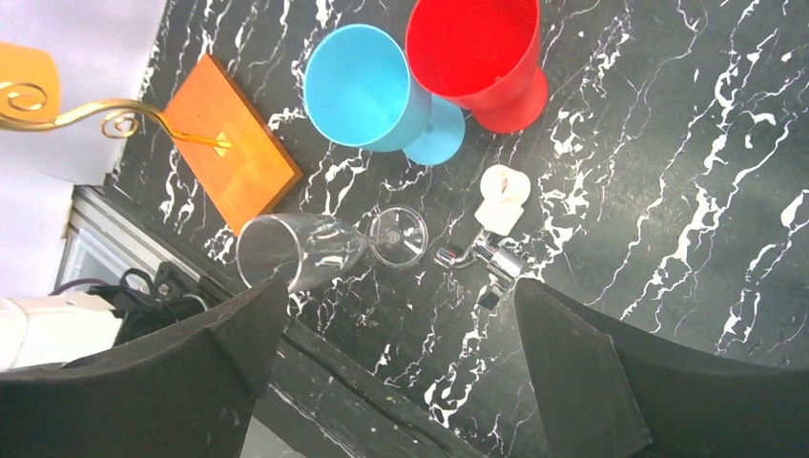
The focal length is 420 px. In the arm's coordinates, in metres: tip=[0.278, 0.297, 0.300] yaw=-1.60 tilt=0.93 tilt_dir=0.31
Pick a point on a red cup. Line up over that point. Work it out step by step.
Red cup: pixel (473, 37)
Spot straight below the gripper: (513, 250)
Error right in the picture: about -0.013 m
Error up in the picture: about 0.164 m
Picture right, in the arm's axes = (cos(yaw), sin(yaw)) = (cos(-1.60), sin(-1.60)) = (-0.029, -1.000)
Picture up, in the arm's axes = (-sin(yaw), cos(yaw)) = (1.000, -0.029)
Move = error right * picture right + error up * picture up = -0.013 * (-0.029, -1.000) + 0.164 * (1.000, -0.029) = (0.164, 0.008) m
Goal = tip + move = (0.278, 0.297) + (0.164, 0.008) = (0.442, 0.305) m
Length of the move = sqrt(0.164^2 + 0.008^2) = 0.164 m
Already lined up (within 0.02 m)? 0.164 >= 0.02, so no
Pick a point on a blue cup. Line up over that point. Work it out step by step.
Blue cup: pixel (372, 110)
Spot straight below the gripper: (513, 250)
Error right in the picture: about -0.105 m
Error up in the picture: about 0.123 m
Picture right, in the arm's axes = (cos(yaw), sin(yaw)) = (cos(-1.60), sin(-1.60)) = (-0.029, -1.000)
Picture up, in the arm's axes = (-sin(yaw), cos(yaw)) = (1.000, -0.029)
Move = error right * picture right + error up * picture up = -0.105 * (-0.029, -1.000) + 0.123 * (1.000, -0.029) = (0.126, 0.101) m
Goal = tip + move = (0.278, 0.297) + (0.126, 0.101) = (0.404, 0.398) m
Length of the move = sqrt(0.126^2 + 0.101^2) = 0.161 m
Already lined up (within 0.02 m)? 0.161 >= 0.02, so no
